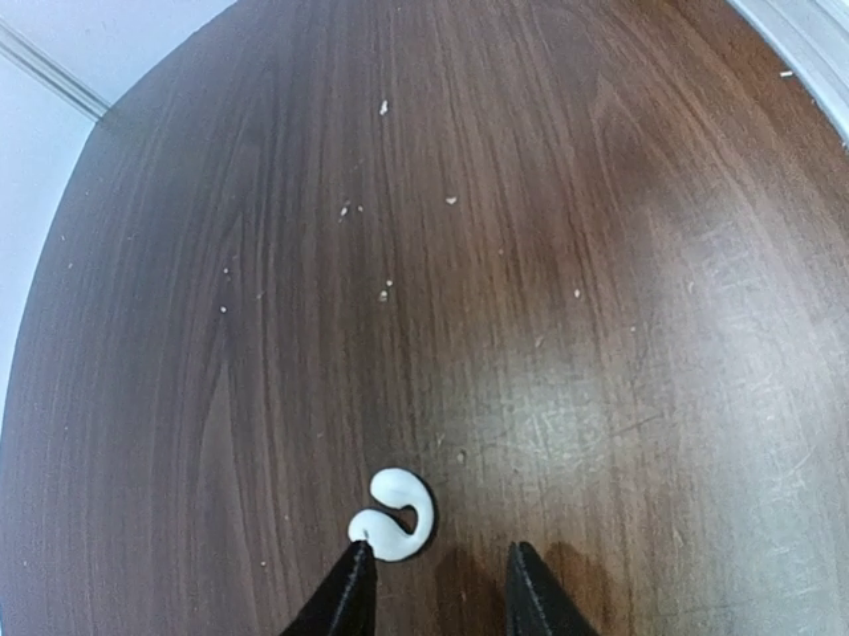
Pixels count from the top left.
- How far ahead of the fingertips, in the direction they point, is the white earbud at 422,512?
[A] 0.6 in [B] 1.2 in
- [B]
